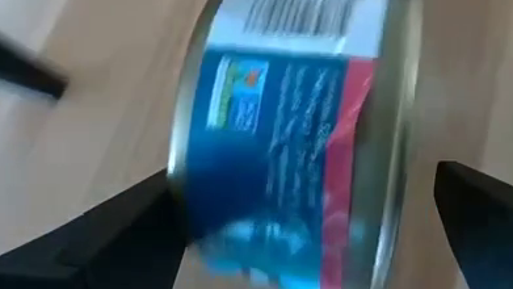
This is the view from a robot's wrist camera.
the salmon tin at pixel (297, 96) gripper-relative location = 0.7 cm left, 2.9 cm up, 1.8 cm back
